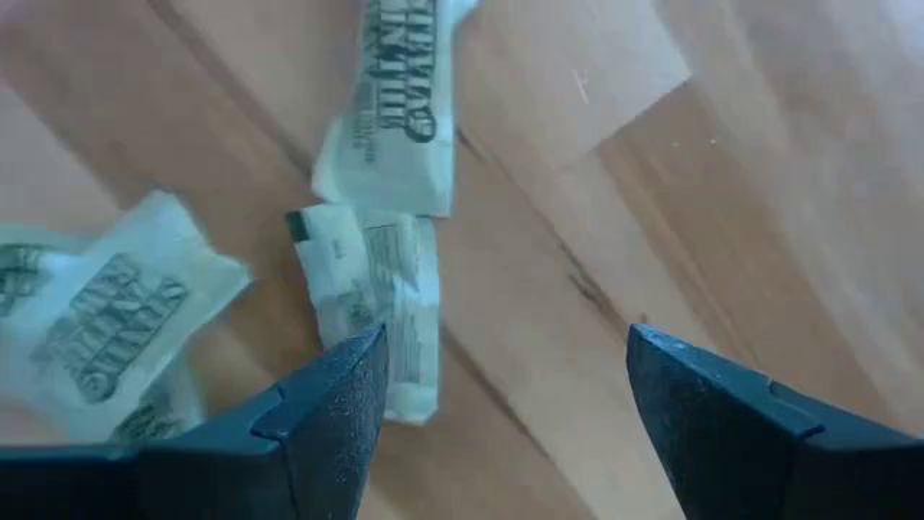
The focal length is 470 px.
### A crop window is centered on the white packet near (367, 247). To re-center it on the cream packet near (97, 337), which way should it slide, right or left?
left

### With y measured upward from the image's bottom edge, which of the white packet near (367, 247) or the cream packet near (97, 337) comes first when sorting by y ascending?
the cream packet

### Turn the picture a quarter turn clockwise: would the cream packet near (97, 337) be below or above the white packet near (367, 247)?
above

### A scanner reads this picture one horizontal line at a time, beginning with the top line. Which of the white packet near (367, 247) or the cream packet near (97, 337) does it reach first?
the white packet

